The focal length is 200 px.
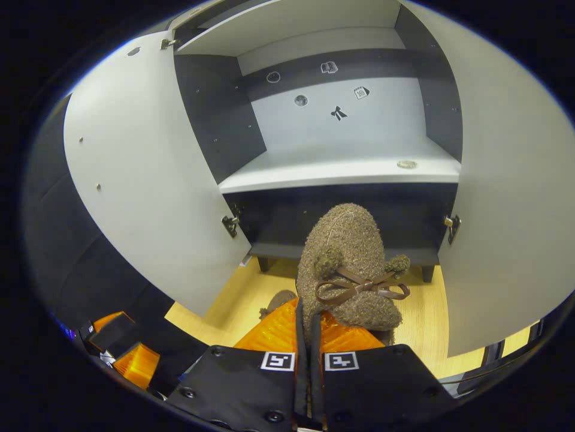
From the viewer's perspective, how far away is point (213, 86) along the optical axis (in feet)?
1.161

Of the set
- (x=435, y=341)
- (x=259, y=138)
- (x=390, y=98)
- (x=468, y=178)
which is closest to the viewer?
(x=468, y=178)

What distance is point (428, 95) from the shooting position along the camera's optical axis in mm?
262

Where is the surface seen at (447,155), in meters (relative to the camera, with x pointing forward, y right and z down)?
(0.262, 0.310, -0.142)

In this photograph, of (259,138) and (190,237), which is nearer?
(190,237)

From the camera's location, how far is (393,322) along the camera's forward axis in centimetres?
9.2

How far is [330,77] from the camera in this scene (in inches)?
14.88

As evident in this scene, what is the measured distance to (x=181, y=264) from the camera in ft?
1.048

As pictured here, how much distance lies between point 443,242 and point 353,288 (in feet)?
1.002

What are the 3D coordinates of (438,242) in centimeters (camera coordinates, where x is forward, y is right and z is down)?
(30.1, 30.9, 6.0)

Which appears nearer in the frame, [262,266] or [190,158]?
[190,158]

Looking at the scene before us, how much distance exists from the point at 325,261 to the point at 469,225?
23.2 centimetres

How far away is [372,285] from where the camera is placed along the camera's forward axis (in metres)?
0.106

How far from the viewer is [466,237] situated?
18.1cm

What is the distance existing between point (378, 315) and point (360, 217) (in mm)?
80

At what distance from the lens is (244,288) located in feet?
1.752

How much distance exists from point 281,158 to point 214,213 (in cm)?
23.4

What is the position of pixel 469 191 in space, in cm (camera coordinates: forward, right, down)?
(17.0, 24.7, -4.1)

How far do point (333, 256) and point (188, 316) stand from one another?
1.953ft

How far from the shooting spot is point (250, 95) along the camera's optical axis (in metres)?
0.484

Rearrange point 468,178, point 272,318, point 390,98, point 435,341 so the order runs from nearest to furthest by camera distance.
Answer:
point 272,318, point 468,178, point 435,341, point 390,98

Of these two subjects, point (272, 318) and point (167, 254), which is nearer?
point (272, 318)

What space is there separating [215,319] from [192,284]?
0.210 meters
